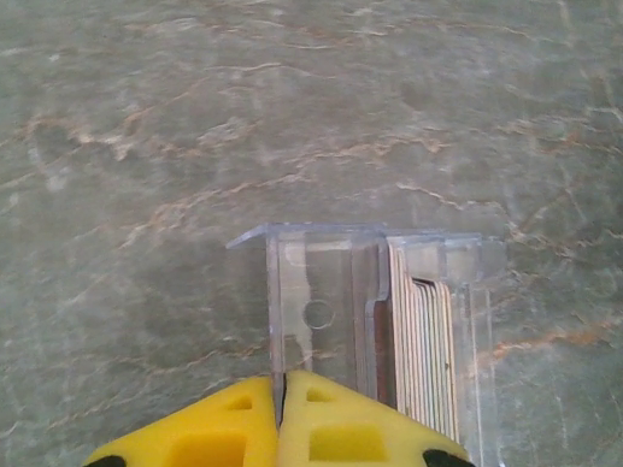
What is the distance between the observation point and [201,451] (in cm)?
7.2

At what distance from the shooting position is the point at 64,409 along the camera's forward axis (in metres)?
0.158

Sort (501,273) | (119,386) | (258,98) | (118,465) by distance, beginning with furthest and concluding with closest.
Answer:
(501,273) > (258,98) > (119,386) > (118,465)

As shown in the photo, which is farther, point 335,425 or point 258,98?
point 258,98

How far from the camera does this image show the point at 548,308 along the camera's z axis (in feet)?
0.695

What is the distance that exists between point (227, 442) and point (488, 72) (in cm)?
19.7

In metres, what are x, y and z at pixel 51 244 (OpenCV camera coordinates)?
(-0.092, 0.004, 0.160)

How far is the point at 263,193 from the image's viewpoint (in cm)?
18.2

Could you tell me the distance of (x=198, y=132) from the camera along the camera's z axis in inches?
6.96

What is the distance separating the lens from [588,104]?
0.226m

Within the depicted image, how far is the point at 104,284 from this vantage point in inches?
6.46

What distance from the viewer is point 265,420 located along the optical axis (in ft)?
0.241

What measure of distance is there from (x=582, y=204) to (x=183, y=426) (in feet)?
0.692

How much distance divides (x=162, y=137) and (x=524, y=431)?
190 millimetres

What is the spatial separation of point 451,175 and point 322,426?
0.154 metres

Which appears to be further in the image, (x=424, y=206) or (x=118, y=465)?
(x=424, y=206)

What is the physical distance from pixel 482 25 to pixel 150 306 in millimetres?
186

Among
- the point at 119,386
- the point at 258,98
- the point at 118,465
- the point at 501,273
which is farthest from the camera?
the point at 501,273

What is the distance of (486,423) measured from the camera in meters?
0.200

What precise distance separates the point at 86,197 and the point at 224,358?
0.077 metres

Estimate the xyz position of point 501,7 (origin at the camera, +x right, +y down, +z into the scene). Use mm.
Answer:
(86, -103, 217)

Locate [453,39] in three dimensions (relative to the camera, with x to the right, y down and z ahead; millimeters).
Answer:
(62, -85, 210)

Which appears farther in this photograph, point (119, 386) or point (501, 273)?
point (501, 273)
